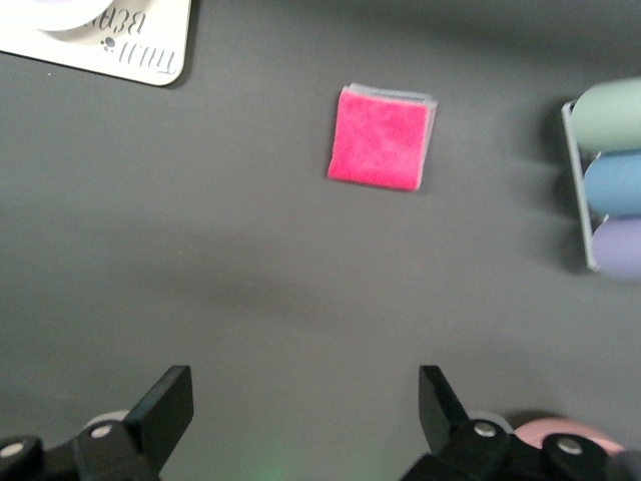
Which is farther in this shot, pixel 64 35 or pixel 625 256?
pixel 64 35

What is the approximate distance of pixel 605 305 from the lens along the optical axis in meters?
0.536

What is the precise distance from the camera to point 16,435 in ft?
2.161

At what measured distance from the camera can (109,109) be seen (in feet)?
1.739

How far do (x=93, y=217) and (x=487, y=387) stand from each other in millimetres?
636

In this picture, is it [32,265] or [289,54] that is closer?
[289,54]

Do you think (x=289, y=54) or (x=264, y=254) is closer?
(x=289, y=54)

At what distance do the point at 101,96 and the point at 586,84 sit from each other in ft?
2.078

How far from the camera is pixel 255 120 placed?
0.518 m

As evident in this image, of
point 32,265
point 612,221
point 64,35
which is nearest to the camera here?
point 612,221

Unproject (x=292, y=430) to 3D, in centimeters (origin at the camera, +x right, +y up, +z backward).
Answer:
(-4.9, -30.3, -61.9)

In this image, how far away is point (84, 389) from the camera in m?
0.630

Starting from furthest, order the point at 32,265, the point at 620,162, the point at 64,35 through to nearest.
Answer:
the point at 32,265 > the point at 64,35 > the point at 620,162

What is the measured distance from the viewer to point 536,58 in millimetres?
475

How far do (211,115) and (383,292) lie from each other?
1.116 ft

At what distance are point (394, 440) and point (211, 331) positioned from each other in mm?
334

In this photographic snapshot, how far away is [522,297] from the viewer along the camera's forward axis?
0.543 meters

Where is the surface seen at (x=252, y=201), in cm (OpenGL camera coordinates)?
(-9.9, 5.6, -54.3)

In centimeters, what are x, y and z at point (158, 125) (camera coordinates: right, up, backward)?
(-22.7, 15.9, -52.9)

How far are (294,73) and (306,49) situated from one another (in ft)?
0.108

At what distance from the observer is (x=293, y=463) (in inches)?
24.91

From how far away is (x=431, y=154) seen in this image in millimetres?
510

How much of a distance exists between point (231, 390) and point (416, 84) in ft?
1.716
